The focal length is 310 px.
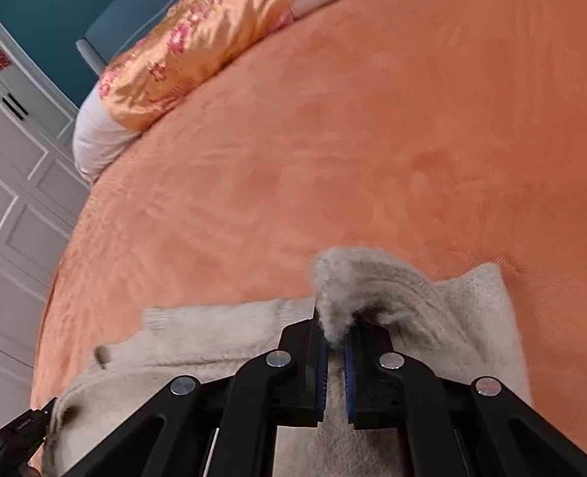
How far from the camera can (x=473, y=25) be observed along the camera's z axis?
0.229 meters

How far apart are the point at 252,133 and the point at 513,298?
0.319m

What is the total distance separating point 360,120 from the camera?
242 millimetres

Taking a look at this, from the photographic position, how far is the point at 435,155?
0.177 metres

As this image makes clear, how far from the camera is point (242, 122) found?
1.275 feet

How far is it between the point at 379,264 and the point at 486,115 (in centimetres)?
14.2

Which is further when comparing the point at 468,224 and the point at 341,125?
the point at 341,125

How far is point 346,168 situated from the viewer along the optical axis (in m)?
0.219

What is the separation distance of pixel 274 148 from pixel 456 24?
9.67 inches

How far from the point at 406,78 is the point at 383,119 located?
2.29 inches

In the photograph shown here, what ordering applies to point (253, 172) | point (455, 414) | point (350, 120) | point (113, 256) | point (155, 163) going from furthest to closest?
point (155, 163) > point (113, 256) > point (253, 172) > point (350, 120) > point (455, 414)

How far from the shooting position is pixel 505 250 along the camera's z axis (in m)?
0.123

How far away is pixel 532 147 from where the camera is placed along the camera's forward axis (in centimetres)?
13.6

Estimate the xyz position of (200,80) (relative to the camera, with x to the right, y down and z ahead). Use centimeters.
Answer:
(-27.1, -42.6, 75.6)

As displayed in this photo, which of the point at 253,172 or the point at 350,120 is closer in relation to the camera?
the point at 350,120

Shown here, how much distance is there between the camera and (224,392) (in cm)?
7.9

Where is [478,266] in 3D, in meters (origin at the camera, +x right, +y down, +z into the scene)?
(0.082, 0.014, 0.121)

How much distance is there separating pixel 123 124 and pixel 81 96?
1.397 metres

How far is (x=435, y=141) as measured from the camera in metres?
0.182

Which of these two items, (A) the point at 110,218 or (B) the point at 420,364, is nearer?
(B) the point at 420,364

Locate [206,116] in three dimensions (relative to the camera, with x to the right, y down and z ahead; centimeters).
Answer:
(-16.0, -21.3, 51.2)

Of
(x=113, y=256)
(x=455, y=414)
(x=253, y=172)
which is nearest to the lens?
(x=455, y=414)

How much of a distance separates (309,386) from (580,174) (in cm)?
16.7
